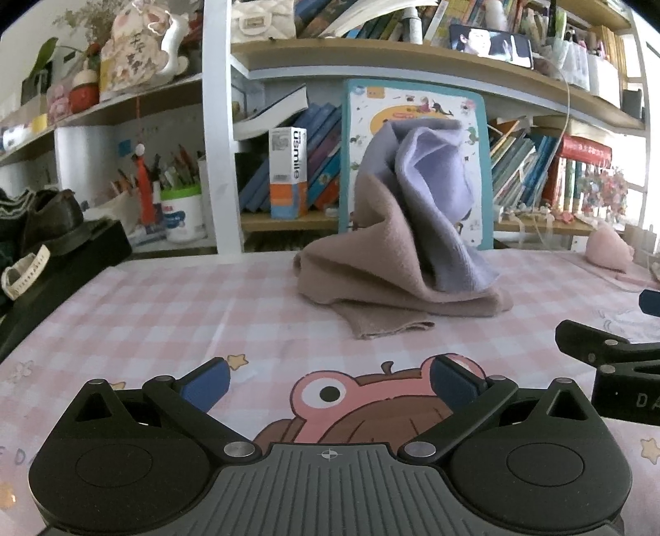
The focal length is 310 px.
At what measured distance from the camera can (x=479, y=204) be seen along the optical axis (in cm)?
43.7

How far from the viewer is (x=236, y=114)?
511 millimetres

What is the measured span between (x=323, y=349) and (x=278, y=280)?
146 millimetres

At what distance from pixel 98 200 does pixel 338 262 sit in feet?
2.168

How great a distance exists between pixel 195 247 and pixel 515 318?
522 millimetres

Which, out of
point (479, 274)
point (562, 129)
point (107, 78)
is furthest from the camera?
point (562, 129)

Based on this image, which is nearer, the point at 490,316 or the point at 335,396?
the point at 335,396

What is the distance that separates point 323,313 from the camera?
0.298 meters

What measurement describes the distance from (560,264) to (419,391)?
38.8 centimetres

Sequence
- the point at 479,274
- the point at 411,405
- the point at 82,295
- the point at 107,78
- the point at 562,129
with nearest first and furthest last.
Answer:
the point at 411,405
the point at 479,274
the point at 82,295
the point at 107,78
the point at 562,129

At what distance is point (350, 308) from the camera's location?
0.289 metres

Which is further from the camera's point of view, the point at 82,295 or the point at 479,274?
the point at 82,295

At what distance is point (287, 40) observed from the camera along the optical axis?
0.349 metres

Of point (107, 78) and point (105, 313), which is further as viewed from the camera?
point (107, 78)

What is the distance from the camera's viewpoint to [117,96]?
0.391 metres

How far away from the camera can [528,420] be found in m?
0.061

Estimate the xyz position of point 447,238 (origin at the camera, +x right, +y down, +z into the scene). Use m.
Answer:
(0.097, -0.038, 0.244)

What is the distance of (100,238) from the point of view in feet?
1.333

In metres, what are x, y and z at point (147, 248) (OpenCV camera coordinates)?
(-0.356, -0.071, 0.518)

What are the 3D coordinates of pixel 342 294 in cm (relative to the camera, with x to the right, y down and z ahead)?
(1.0, 0.9, 29.1)

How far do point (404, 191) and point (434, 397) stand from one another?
0.169 metres

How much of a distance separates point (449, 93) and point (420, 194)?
32.3 centimetres

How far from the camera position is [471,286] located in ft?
0.809
